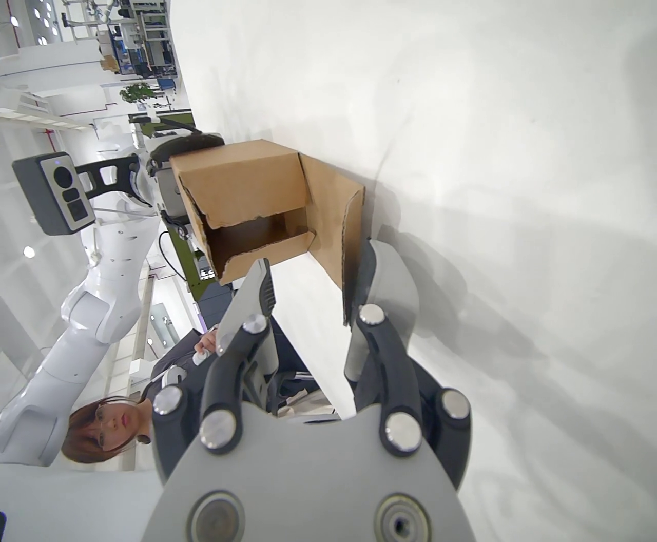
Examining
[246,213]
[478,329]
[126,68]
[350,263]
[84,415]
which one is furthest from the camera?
[126,68]

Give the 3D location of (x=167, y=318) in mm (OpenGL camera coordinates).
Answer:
(-3489, -1370, -5398)

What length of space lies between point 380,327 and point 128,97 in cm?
726.6

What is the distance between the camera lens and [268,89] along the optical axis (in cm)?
18.2

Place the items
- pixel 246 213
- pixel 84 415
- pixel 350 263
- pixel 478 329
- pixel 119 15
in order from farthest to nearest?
pixel 119 15 → pixel 84 415 → pixel 246 213 → pixel 350 263 → pixel 478 329

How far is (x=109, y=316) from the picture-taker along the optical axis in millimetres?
415

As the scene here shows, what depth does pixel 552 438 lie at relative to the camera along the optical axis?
0.070 m

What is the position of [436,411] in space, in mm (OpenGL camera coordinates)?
(31, -42, -64)

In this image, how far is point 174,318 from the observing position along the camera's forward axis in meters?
5.436

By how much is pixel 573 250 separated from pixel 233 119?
13.24 inches

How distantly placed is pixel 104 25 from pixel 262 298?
6.790 m

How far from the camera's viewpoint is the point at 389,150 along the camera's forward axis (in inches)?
3.87

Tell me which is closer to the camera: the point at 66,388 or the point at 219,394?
the point at 219,394

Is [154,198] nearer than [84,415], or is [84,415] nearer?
[154,198]

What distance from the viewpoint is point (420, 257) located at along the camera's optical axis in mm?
101

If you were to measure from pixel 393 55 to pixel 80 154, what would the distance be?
8.168 metres

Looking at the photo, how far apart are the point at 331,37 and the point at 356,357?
5.43 inches

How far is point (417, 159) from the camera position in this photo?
8.8 centimetres

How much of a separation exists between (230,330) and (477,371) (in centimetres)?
9.6

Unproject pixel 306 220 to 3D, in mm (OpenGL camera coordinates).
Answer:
(-12, 28, -184)

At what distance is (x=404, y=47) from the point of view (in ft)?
0.255

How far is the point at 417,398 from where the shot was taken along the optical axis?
64 millimetres

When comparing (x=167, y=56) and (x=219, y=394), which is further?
(x=167, y=56)
